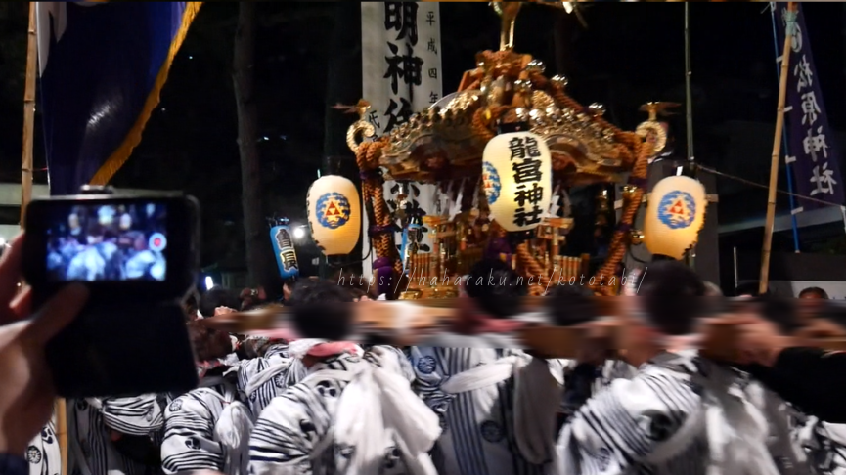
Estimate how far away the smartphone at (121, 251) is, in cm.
73.6
